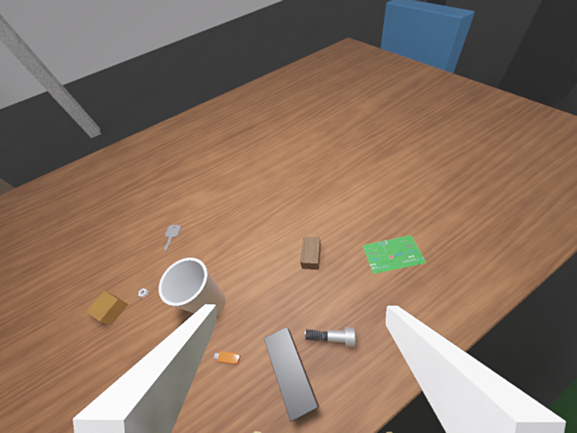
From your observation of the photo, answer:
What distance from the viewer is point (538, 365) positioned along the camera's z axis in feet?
2.976

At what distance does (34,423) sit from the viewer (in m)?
0.353

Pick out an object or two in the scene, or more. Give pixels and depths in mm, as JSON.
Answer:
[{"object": "block", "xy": [290, 374], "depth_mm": 314}, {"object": "bolt", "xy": [333, 336], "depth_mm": 342}, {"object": "plug", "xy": [227, 357], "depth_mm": 357}, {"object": "cup", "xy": [187, 284], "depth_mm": 388}, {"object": "card", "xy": [393, 254], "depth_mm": 417}, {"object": "nut", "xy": [141, 291], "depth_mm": 446}]

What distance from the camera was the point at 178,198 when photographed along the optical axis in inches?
22.81

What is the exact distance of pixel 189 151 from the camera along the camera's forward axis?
2.237 feet

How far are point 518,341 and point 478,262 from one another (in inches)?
35.87

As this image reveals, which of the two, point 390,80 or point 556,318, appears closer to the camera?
point 390,80

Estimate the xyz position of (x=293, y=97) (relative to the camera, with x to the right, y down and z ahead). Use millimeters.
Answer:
(15, -360, 761)

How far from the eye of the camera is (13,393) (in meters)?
0.381

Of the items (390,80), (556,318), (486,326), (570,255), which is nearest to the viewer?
(486,326)

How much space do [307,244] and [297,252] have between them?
33 millimetres

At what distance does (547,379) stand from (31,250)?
1596 mm

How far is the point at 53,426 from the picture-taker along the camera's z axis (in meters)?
0.348

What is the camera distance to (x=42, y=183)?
699 millimetres

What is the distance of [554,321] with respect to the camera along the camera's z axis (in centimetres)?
97.8

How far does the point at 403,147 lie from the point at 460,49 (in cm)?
98.9

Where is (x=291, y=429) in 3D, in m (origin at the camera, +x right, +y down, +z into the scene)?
(0.004, 0.261, 0.306)
